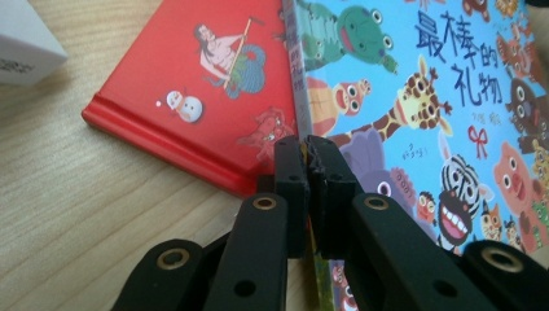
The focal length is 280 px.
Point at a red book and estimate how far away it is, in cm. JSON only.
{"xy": [193, 100], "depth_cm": 10.4}
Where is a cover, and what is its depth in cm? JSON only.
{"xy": [416, 71], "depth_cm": 15.8}
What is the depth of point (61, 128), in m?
0.09
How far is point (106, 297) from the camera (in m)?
0.09
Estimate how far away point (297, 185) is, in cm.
7.4
